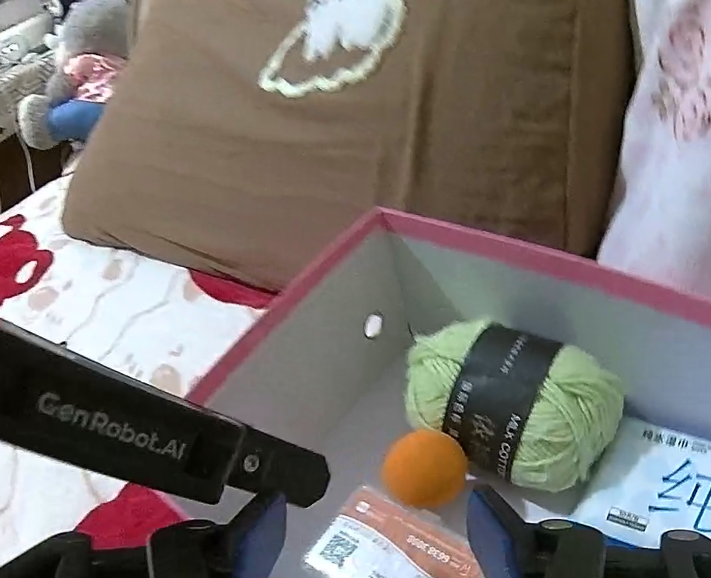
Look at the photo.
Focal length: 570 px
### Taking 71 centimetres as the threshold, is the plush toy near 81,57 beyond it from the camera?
yes

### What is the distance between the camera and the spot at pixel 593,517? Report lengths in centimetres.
It's 25.2 centimetres away.

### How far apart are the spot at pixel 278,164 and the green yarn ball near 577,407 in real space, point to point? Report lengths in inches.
~10.8 inches

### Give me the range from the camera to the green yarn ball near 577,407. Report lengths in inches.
It's 10.1 inches away.

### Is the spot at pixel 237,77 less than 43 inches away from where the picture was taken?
yes

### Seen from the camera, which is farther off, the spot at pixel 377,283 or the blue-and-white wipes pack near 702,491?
The spot at pixel 377,283, it's more distant.

